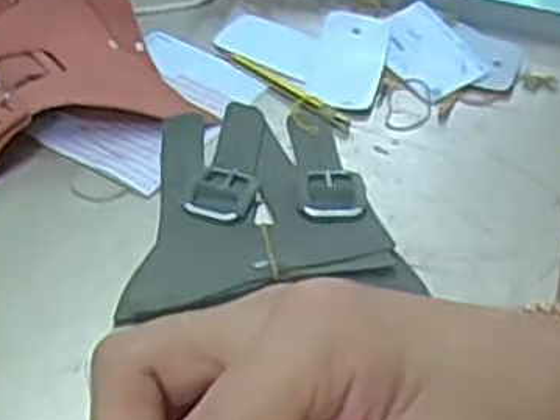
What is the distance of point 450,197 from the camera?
627 millimetres

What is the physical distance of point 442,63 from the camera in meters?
0.717

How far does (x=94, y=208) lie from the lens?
61.1 cm

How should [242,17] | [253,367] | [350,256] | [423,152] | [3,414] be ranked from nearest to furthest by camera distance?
[253,367], [3,414], [350,256], [423,152], [242,17]

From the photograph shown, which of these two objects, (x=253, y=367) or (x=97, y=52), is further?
(x=97, y=52)

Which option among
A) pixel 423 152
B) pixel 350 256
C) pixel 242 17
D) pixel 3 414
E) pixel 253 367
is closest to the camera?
pixel 253 367

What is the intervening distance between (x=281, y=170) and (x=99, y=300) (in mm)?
151

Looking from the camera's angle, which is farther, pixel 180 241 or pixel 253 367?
pixel 180 241

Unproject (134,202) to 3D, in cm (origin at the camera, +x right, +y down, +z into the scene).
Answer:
(-9.4, -0.5, 61.6)

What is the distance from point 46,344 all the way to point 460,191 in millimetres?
282

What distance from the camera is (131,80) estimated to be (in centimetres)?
68.4

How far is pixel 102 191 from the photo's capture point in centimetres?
62.1

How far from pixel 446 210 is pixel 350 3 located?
0.229 m

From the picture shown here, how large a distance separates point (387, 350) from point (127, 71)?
1.671ft

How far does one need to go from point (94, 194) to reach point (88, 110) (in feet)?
0.207

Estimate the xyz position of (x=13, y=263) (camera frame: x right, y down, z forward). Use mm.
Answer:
(-160, 32, 572)

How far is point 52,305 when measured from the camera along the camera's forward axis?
55.7cm

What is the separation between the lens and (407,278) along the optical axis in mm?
583

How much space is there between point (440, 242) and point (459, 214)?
3.0cm

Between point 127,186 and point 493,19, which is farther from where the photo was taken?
point 493,19

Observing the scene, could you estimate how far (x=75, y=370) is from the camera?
526 mm

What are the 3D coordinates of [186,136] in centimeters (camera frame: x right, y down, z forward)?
(-6.4, -5.0, 65.5)

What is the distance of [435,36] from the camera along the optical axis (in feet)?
2.410
